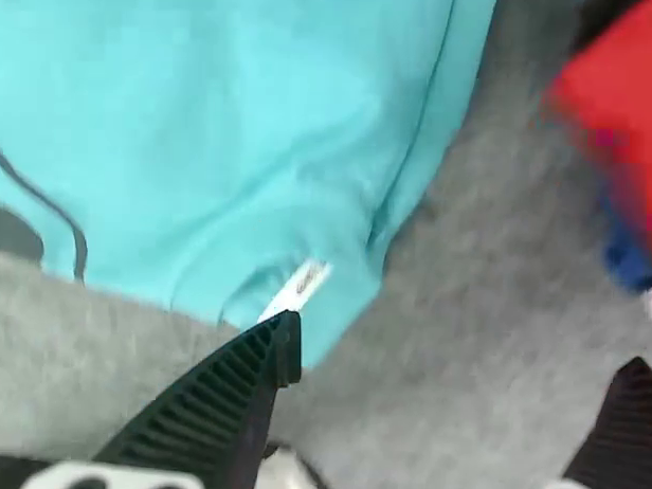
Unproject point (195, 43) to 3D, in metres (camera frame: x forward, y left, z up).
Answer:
(0.165, 0.045, 0.068)

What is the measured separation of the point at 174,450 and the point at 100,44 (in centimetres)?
14.4

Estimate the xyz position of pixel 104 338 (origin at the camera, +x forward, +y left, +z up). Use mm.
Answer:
(230, 106, -45)

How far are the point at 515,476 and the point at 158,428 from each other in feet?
0.795

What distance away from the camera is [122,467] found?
77mm

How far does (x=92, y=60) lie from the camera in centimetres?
16.9

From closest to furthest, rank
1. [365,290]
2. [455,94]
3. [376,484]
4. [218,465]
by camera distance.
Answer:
[218,465] → [455,94] → [365,290] → [376,484]

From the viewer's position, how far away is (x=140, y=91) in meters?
0.173

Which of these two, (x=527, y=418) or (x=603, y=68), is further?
(x=527, y=418)

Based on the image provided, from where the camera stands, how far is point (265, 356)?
112 millimetres

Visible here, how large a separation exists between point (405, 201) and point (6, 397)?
233 millimetres

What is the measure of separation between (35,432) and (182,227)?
0.167 meters

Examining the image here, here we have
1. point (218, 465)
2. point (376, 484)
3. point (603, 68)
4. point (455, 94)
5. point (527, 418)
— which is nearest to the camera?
point (218, 465)

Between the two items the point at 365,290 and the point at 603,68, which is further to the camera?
the point at 365,290

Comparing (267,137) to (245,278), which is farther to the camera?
(245,278)

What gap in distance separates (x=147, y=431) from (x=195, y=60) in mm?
128

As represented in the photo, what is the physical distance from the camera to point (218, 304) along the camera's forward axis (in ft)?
0.709

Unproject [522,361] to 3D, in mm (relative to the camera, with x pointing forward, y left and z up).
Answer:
(223, -92, -55)

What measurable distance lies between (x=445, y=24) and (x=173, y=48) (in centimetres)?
9.2

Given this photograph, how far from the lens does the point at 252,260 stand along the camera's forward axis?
0.670 feet

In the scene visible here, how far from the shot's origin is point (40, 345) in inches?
9.23

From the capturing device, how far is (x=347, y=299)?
0.208m

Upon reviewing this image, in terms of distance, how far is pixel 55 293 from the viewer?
218mm
